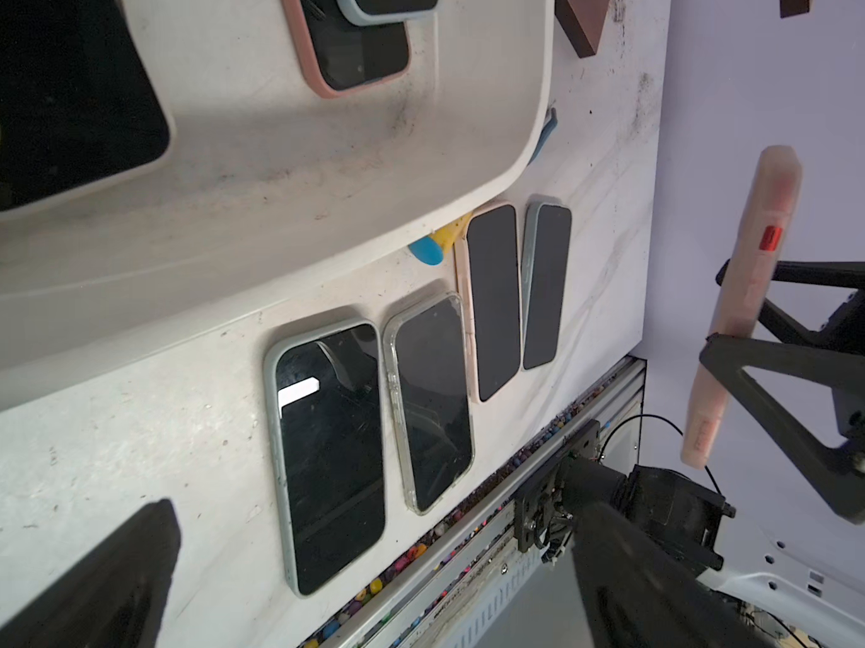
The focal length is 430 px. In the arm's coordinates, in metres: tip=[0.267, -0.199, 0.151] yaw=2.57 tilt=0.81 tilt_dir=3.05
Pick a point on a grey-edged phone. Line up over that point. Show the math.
Grey-edged phone: pixel (549, 218)
Spot straight below the gripper: (177, 376)
Gap right in the image ≈ 0.332 m
Gap up in the image ≈ 0.071 m
Image right, in the arm's axes = (cos(yaw), sin(yaw)) = (cos(2.57), sin(2.57)) = (-0.841, 0.541)
Image up, in the arm's axes = (-sin(yaw), cos(yaw)) = (-0.541, -0.841)
Move = gap right × image right + gap up × image up = 0.332 × (-0.841, 0.541) + 0.071 × (-0.541, -0.841) = (-0.318, 0.120) m
New position = tip + move = (0.267, -0.199) + (-0.318, 0.120) = (-0.051, -0.079) m
Distance to move = √((-0.318)² + 0.120²) = 0.340 m
Lined up to begin with (within 0.02 m)? 0.340 ≥ 0.02, so no
